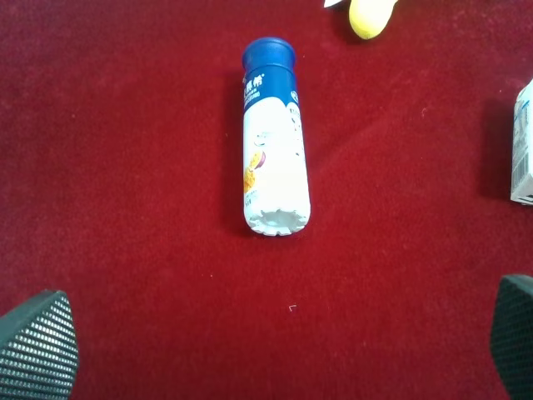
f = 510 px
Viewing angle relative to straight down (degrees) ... 32
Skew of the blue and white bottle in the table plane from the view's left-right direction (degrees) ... 88
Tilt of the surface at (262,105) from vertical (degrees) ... 70
